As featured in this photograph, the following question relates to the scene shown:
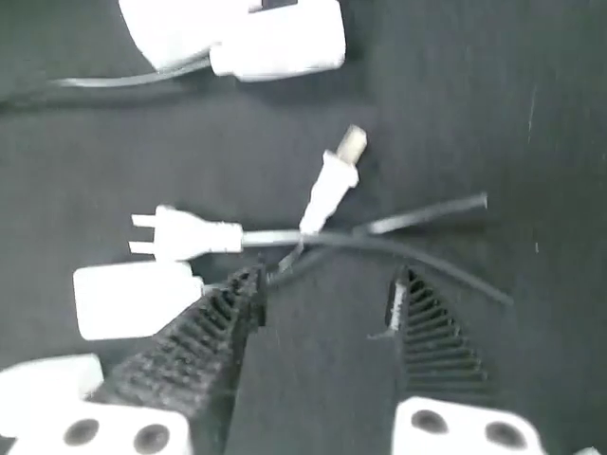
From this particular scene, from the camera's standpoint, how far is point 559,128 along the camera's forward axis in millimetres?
188

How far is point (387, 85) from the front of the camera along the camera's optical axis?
195 mm

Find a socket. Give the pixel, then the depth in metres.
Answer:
(133, 300), 0.189 metres

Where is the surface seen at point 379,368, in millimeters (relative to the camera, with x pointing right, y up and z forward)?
(38, -68, 200)

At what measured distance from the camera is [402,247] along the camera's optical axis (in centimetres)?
19.6

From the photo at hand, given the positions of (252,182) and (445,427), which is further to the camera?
(252,182)

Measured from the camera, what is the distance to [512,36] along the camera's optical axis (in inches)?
7.42

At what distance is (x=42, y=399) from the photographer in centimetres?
19.5

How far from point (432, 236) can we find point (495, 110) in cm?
6.2

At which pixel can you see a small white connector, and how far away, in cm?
(333, 175), 18.3 cm

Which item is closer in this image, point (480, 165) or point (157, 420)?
point (157, 420)

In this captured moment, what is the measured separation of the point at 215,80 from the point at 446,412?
0.174 meters

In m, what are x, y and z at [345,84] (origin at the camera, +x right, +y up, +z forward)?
(0.022, 0.062, 0.197)

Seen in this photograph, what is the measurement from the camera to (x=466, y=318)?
0.640ft

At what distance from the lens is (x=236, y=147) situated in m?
0.203

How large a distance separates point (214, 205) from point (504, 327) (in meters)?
0.143

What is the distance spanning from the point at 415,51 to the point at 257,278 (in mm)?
131

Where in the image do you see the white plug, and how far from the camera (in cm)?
[185,235], 19.2 cm

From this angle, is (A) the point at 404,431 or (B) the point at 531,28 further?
(B) the point at 531,28

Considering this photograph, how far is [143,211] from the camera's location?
20.8cm
